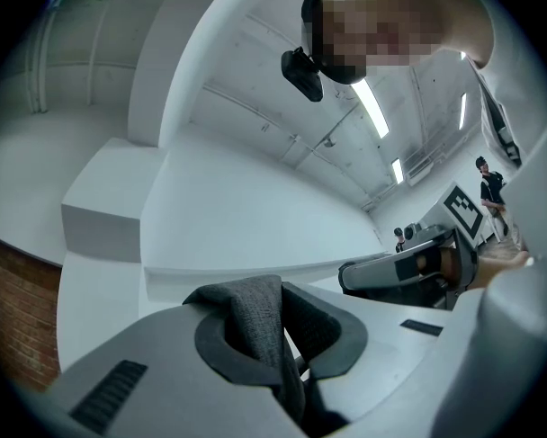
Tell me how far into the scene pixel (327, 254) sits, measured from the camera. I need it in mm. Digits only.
1380
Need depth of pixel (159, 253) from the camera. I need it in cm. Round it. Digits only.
55
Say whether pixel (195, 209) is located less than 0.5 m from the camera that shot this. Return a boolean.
false
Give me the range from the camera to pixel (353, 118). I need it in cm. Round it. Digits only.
178
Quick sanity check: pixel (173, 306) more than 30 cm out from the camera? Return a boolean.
true
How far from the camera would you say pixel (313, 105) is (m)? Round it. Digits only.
1.58
